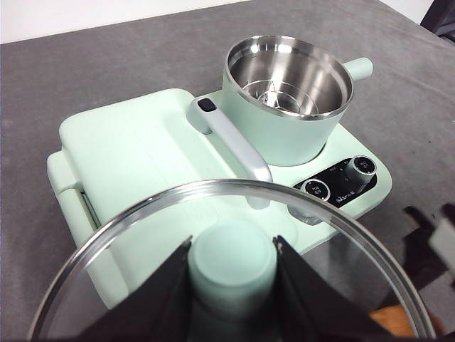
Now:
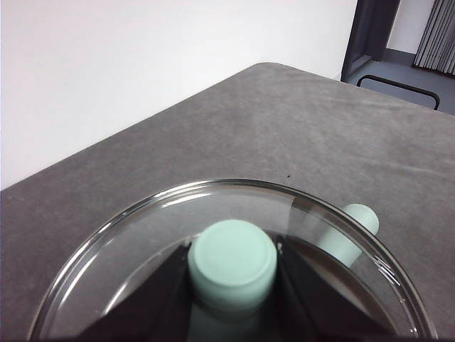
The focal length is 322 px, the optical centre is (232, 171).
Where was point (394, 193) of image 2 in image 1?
[403, 93]
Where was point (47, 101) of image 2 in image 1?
out of view
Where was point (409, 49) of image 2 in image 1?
out of view
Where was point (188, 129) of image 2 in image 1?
[273, 15]
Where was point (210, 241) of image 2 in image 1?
moved
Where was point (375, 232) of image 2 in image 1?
[369, 74]
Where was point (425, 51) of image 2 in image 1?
out of view
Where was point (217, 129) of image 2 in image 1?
[294, 21]
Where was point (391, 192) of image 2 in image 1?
[401, 92]
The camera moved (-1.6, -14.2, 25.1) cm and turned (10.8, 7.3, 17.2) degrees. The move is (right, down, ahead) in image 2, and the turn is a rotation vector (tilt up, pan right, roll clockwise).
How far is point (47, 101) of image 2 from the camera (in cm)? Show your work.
Match in image 1: out of view, so can't triangulate
Estimated depth ≈ 44.7 cm
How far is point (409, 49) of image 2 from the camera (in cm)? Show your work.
Match in image 1: out of view, so can't triangulate
Estimated depth ≈ 292.6 cm
